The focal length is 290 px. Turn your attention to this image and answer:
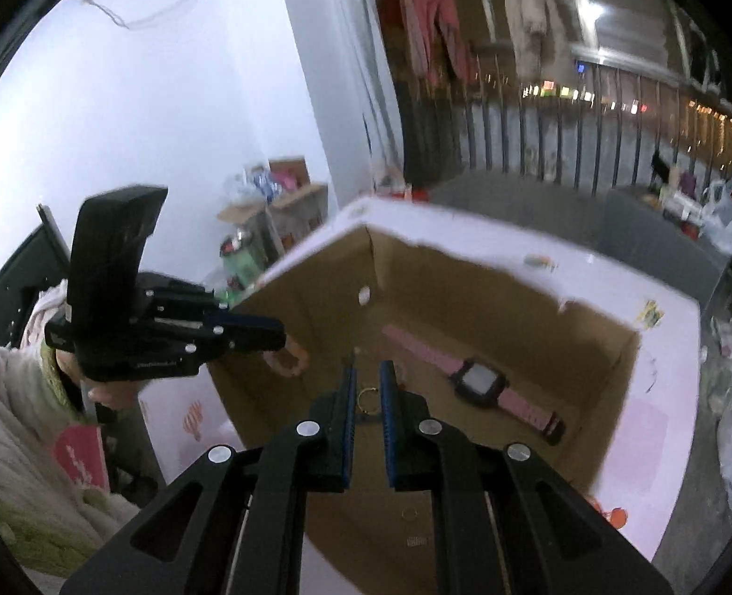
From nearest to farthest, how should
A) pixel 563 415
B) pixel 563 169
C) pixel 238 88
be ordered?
pixel 563 415 → pixel 238 88 → pixel 563 169

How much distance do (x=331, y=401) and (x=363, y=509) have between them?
0.173 m

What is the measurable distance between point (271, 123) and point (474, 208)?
1.263 m

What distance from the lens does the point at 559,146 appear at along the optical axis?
1488mm

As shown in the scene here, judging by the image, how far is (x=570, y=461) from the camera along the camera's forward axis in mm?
143

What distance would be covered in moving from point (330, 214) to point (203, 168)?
757mm

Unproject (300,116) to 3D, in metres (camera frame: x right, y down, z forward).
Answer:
(-0.298, -0.823, 1.103)

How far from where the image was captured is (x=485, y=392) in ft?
0.775

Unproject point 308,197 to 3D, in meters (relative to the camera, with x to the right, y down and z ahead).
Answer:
(-0.289, -0.506, 1.374)

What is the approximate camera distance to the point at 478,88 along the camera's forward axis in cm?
161.9

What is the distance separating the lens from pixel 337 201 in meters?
1.336

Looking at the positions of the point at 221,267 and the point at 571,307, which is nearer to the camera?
the point at 571,307

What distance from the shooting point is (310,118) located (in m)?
1.076

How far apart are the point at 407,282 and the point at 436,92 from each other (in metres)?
2.298

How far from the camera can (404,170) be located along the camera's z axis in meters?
1.440

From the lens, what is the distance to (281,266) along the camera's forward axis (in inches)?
20.49

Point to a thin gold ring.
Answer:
[368, 400]

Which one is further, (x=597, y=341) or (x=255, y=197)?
(x=255, y=197)
